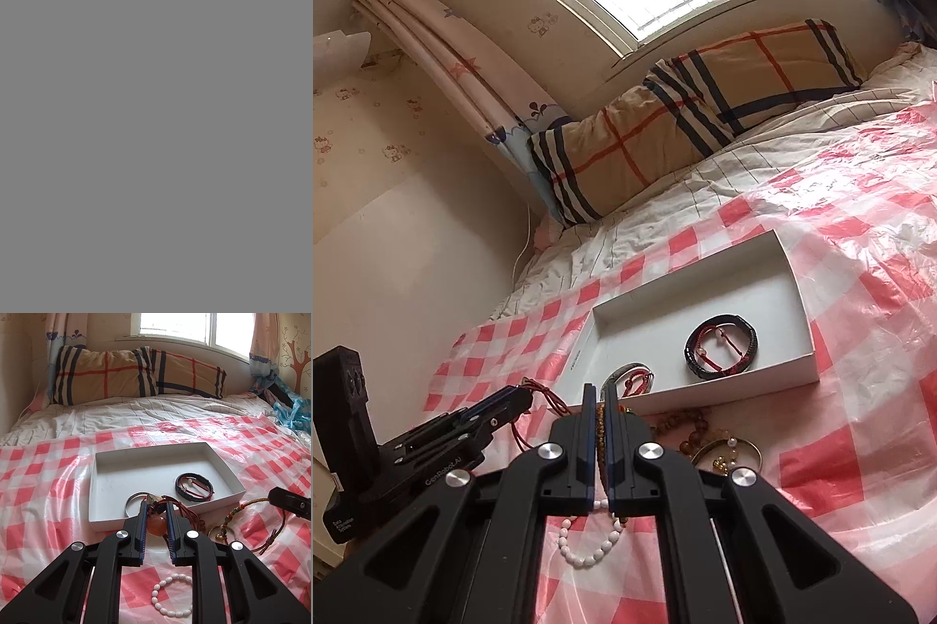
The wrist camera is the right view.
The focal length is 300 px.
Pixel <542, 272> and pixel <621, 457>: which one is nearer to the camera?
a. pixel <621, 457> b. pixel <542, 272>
a
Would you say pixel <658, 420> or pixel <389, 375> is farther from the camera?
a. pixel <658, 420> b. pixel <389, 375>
b
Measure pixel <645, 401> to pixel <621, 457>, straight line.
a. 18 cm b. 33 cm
a
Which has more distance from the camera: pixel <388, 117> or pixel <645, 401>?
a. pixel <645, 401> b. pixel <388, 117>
b
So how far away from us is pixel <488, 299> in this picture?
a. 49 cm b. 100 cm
b
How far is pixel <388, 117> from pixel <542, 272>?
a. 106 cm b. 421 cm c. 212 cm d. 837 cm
a
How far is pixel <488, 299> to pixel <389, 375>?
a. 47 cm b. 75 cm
a
